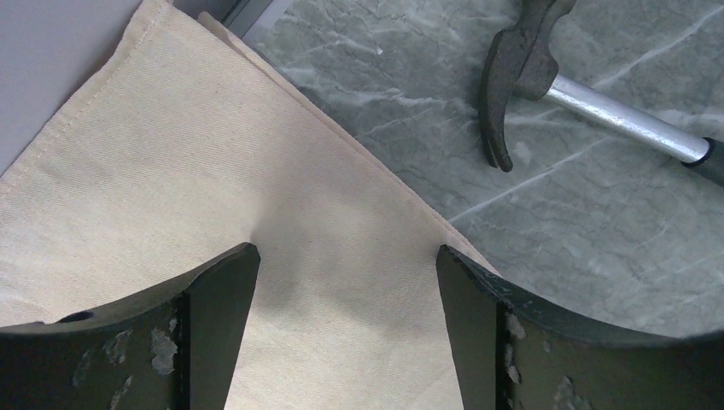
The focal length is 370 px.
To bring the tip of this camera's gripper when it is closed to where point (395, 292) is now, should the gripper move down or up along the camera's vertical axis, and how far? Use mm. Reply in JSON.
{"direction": "down", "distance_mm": 19}

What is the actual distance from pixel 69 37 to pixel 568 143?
0.185m

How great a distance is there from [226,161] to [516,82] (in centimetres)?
10.9

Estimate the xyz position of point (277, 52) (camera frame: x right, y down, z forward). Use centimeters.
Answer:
(-3.1, -5.8, 13.7)

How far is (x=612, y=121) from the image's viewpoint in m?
0.129

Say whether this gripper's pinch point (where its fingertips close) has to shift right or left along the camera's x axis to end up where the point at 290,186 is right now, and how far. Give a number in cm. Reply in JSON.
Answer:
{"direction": "left", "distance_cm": 2.2}

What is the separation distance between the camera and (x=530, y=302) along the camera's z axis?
8.7 centimetres

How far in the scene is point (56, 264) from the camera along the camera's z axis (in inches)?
6.07

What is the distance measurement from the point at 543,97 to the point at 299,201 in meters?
0.098

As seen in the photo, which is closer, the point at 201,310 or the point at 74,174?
the point at 201,310

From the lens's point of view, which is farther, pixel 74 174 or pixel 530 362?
pixel 74 174

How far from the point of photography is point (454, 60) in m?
0.137

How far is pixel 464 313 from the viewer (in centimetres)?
11.1

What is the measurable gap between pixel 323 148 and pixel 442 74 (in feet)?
0.173

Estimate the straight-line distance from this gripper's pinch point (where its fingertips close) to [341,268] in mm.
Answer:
9

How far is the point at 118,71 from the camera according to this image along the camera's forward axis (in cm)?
13.6

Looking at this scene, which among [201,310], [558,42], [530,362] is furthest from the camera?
[558,42]

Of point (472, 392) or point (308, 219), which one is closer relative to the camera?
point (472, 392)

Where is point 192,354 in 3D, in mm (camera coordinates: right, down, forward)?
(-42, 37, 92)

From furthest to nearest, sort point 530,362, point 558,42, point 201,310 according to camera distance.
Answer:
point 558,42, point 201,310, point 530,362

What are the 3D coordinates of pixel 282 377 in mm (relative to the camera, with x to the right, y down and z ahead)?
(-36, 77, 167)

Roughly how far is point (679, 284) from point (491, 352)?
123 mm

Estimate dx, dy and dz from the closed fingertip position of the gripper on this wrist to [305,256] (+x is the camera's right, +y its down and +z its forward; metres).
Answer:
(-0.017, 0.003, 0.003)

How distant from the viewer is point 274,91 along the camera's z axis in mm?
138

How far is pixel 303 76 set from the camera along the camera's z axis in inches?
5.46

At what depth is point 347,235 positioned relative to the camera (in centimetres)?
15.0

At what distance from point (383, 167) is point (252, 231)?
59mm
